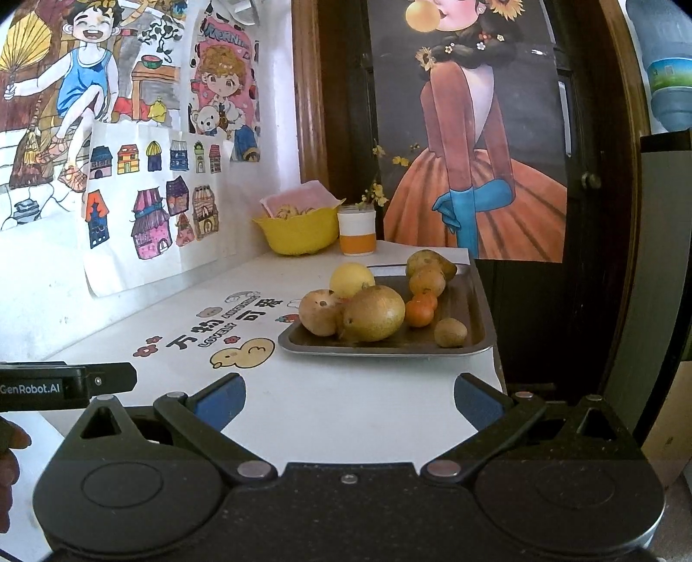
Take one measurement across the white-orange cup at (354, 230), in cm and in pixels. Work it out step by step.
Real size ≈ 7.7 cm
Edges: (339, 230), (375, 230)
Size in pixels = 375 - 339 = 36 px
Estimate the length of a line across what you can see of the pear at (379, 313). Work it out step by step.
Real size ≈ 5.8 cm
Edges: (343, 312), (404, 314)
Size in pixels = √((404 - 343)² + (314 - 312)²) = 61 px
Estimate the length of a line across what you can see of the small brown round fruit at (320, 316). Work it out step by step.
Real size ≈ 4.9 cm
Edges: (320, 289), (320, 336)
Size in pixels = 336 - 289 = 47 px
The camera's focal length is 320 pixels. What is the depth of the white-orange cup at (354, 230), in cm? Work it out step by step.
Distance from the camera = focal length × real size / size in pixels = 320 × 7.7 / 36 = 68.4 cm
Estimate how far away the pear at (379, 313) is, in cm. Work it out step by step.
Distance from the camera = focal length × real size / size in pixels = 320 × 5.8 / 61 = 30.4 cm
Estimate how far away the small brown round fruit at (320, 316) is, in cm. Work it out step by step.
Distance from the camera = focal length × real size / size in pixels = 320 × 4.9 / 47 = 33.4 cm
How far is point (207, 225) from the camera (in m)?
0.581
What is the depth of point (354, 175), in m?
1.001
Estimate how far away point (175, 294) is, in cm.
52.2
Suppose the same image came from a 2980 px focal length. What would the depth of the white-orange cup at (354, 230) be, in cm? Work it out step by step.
Distance from the camera = focal length × real size / size in pixels = 2980 × 7.7 / 36 = 637.4 cm
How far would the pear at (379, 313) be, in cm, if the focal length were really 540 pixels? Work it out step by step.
Distance from the camera = focal length × real size / size in pixels = 540 × 5.8 / 61 = 51.3 cm
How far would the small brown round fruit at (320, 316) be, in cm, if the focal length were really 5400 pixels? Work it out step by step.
Distance from the camera = focal length × real size / size in pixels = 5400 × 4.9 / 47 = 563.0 cm
